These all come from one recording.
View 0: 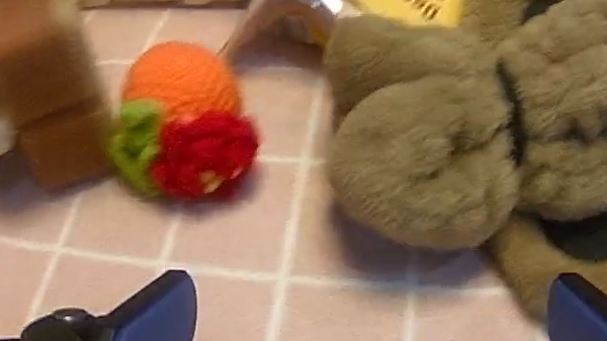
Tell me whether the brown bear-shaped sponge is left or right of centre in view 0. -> Right.
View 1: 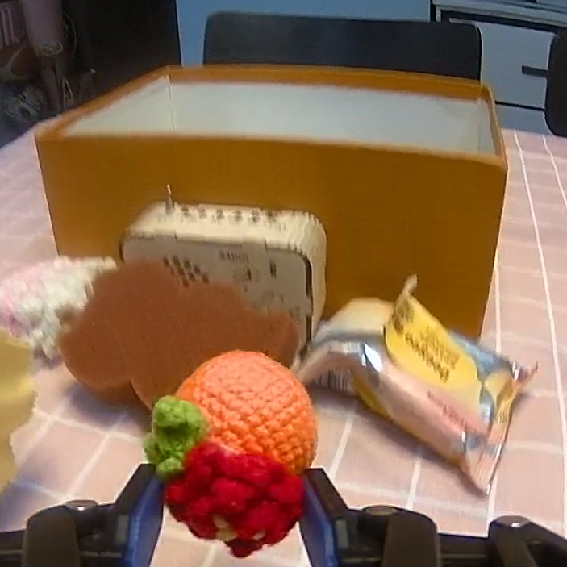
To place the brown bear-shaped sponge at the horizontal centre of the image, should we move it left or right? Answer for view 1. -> Right.
